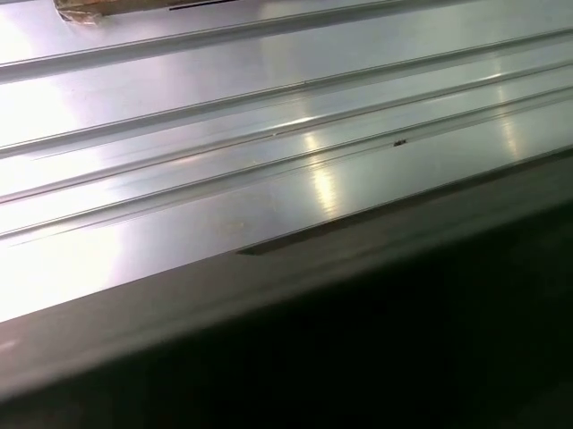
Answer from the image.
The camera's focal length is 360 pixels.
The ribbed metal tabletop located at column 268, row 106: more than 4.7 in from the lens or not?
Yes
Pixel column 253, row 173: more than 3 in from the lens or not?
Yes
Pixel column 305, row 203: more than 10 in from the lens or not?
No
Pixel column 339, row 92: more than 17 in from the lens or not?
No
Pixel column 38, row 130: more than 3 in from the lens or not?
Yes
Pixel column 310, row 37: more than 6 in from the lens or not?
Yes
